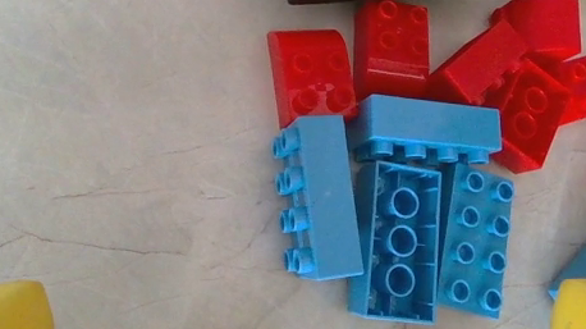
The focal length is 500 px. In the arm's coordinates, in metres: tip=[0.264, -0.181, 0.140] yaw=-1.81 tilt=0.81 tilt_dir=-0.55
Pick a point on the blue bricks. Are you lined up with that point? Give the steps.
Blue bricks: at (407, 218)
Where the gripper would land if it went straight down: (208, 291)
Offset right in the picture ≈ 0.084 m
Offset up in the picture ≈ 0.029 m
Picture right, in the arm's axes = (cos(yaw), sin(yaw)) = (cos(-1.81), sin(-1.81)) = (-0.237, -0.972)
Picture up, in the arm's axes = (-sin(yaw), cos(yaw)) = (0.972, -0.237)
Move = offset right × picture right + offset up × picture up = 0.084 × (-0.237, -0.972) + 0.029 × (0.972, -0.237) = (0.008, -0.089) m
New position = tip + move = (0.264, -0.181) + (0.008, -0.089) = (0.272, -0.270) m
Distance to move = √(0.008² + (-0.089)²) = 0.089 m
Lined up (within 0.02 m)? 0.089 ≥ 0.02, so no
